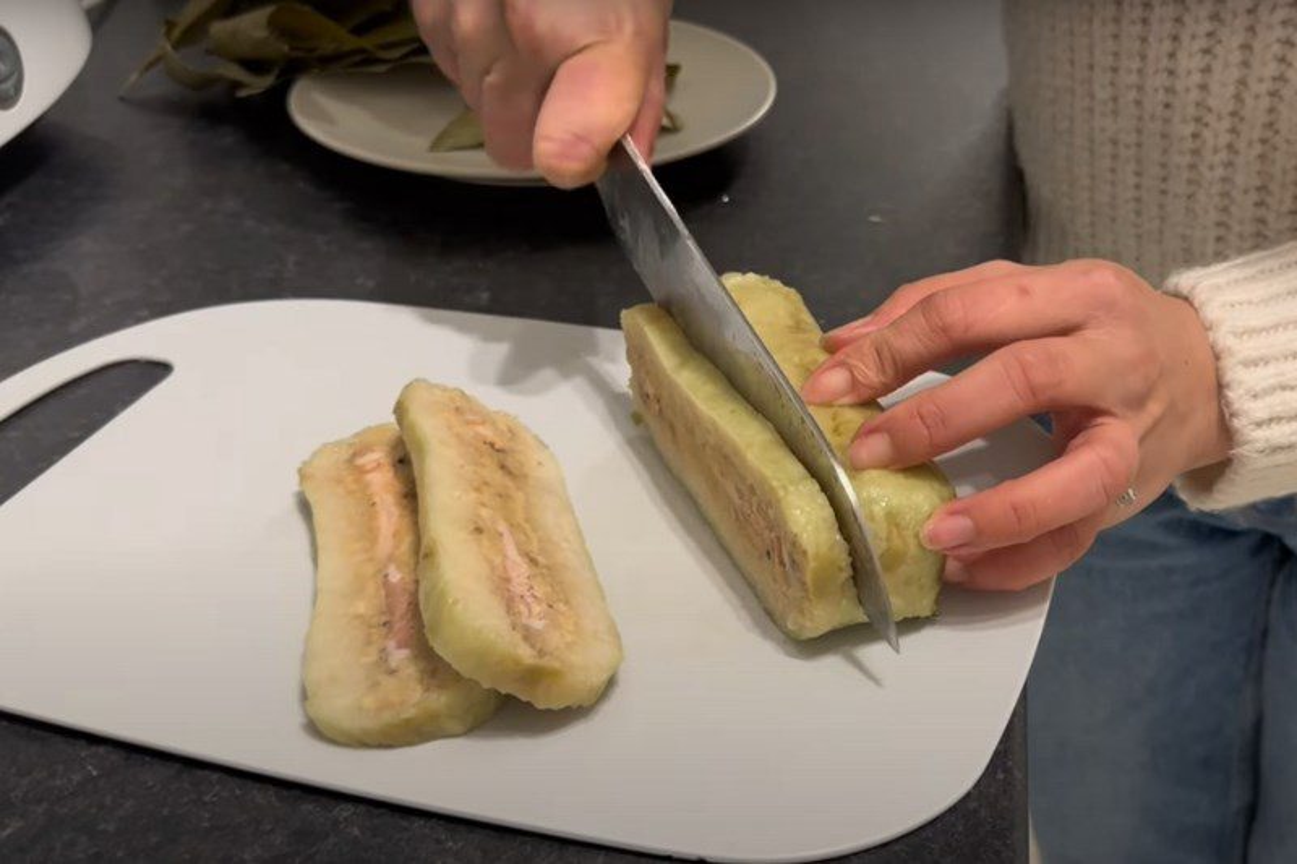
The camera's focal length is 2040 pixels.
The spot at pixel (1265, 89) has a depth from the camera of 682 millimetres.
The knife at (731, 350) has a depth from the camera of 631 millimetres.
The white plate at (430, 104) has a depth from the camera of 889 millimetres.
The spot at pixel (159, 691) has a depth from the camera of 583 millimetres.
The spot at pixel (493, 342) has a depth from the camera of 727 millimetres.
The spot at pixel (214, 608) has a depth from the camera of 612 millimetres.
